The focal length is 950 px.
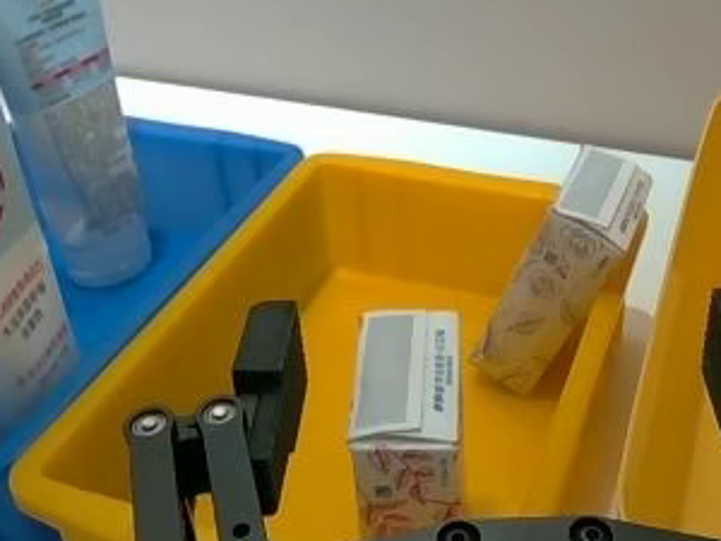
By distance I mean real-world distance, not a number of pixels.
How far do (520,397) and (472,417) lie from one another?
0.082 feet

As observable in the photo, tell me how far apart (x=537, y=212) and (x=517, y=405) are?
91mm

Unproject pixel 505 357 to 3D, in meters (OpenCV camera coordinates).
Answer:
(0.065, 0.038, 0.421)

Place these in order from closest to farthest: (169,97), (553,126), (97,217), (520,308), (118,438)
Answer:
(118,438)
(520,308)
(97,217)
(553,126)
(169,97)

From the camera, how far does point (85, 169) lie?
17.47 inches

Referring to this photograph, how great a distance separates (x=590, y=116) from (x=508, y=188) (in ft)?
0.54

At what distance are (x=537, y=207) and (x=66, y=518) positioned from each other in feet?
0.79

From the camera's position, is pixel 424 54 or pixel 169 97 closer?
pixel 424 54

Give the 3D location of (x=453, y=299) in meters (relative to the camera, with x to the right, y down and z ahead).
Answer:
(0.048, 0.014, 0.486)

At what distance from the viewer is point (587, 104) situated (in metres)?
0.58

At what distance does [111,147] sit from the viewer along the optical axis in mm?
450

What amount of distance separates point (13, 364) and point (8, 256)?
0.135 ft

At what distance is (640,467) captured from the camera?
267mm

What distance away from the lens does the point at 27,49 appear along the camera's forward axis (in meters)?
0.41

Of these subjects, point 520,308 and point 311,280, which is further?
point 311,280

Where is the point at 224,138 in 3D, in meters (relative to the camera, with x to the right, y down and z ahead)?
(-0.070, -0.070, 0.505)

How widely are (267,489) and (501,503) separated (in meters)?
0.24

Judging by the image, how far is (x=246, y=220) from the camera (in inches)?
17.67

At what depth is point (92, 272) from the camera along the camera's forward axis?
1.584 feet

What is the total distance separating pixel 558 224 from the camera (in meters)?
0.38

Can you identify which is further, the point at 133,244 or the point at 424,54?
the point at 424,54

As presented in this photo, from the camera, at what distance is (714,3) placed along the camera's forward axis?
0.50 metres

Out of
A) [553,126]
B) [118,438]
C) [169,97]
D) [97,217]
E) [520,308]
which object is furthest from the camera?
[169,97]
